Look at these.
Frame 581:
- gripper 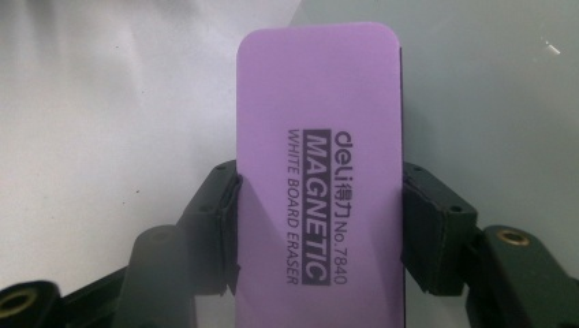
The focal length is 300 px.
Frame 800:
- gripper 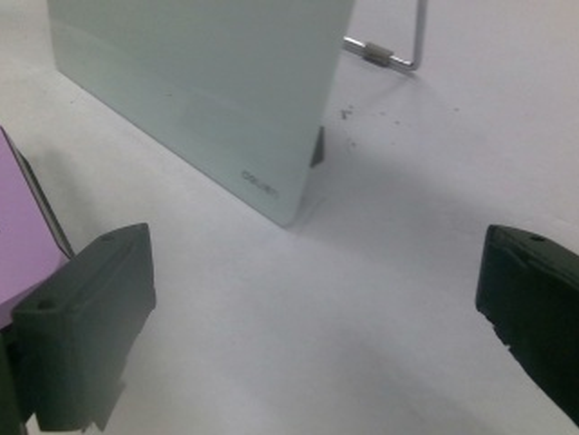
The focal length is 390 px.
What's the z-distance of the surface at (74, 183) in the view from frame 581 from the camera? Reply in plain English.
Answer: The camera is 6.0 inches from the surface at (74, 183) in the view from frame 581.
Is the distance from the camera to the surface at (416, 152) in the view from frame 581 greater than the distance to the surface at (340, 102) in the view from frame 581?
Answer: Yes.
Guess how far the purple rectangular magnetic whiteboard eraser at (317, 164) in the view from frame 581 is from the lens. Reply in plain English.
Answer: 3.1 inches.
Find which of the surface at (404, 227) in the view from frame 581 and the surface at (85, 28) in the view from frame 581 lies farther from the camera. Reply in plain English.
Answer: It would be the surface at (85, 28) in the view from frame 581.
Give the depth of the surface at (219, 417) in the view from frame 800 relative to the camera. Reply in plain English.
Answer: 5.3 inches.
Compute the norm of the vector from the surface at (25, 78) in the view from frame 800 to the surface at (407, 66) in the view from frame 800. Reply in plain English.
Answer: Estimated: 10.0 inches.
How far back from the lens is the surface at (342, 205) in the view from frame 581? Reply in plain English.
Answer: Looks like 3.1 inches.
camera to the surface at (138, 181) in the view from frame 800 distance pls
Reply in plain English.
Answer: 7.9 inches.
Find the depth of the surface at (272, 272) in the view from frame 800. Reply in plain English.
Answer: 6.6 inches, roughly.
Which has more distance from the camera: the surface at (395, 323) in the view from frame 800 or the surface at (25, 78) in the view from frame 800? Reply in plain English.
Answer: The more distant is the surface at (25, 78) in the view from frame 800.
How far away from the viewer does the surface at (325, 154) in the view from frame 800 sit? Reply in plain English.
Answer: 8.2 inches.
